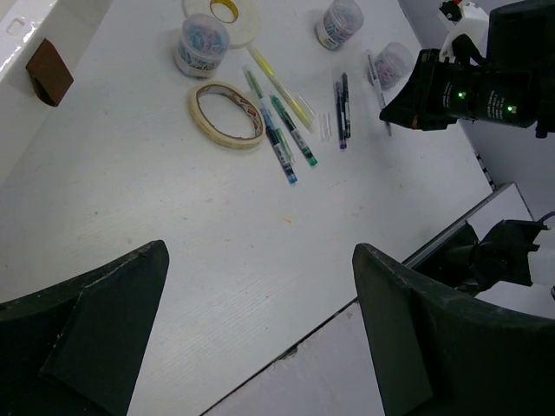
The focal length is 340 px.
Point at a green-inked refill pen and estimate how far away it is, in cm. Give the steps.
Location: (278, 106)
Endpoints: (271, 94), (315, 165)
Apparent span = sqrt((315 - 271)^2 + (165 - 94)^2) = 84 px
Actual span ≈ 12.0 cm
Depth = focal length * actual span / apparent span = 340 * 12.0 / 84 = 48.6 cm
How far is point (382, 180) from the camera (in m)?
0.552
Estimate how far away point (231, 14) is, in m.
0.490
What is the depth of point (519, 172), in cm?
68.6
